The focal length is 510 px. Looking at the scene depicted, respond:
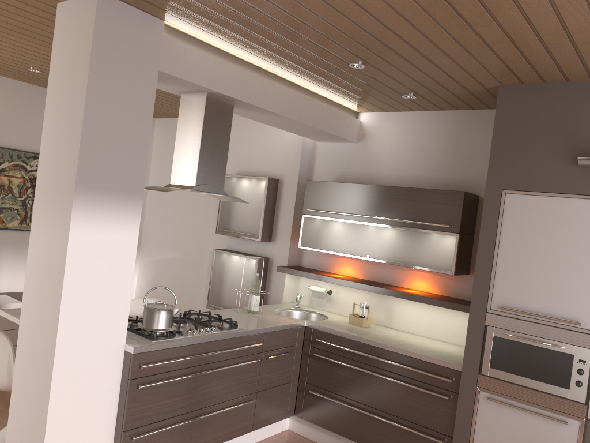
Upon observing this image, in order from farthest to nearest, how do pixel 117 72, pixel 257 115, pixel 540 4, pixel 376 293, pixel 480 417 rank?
1. pixel 376 293
2. pixel 257 115
3. pixel 480 417
4. pixel 117 72
5. pixel 540 4

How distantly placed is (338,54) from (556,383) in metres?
2.27

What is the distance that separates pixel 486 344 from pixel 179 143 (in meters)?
2.32

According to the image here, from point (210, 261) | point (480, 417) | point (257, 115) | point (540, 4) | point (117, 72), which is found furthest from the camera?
point (210, 261)

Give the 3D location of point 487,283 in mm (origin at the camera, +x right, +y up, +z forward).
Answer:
(1198, -385, 3176)

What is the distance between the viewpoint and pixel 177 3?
99.6 inches

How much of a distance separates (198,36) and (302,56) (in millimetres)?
633

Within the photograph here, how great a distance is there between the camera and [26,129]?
5121mm

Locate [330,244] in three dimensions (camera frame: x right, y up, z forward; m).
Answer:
(0.30, -0.19, 4.26)

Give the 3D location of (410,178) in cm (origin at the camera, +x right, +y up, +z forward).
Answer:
(95, 35, 419)

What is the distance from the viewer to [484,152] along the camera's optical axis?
12.6 ft

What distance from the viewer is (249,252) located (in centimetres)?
501

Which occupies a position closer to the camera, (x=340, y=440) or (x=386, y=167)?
(x=340, y=440)

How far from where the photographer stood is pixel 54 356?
8.28 ft

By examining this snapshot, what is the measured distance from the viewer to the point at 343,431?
378cm

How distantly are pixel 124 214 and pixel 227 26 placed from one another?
1.16 m

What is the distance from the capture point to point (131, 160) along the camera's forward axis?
9.00 feet

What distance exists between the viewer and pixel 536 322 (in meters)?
2.99

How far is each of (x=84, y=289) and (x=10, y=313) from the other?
155 cm

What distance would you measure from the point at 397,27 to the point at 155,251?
4.46 meters

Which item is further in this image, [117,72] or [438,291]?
[438,291]

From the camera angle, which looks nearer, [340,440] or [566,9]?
[566,9]

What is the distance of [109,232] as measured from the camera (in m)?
2.69
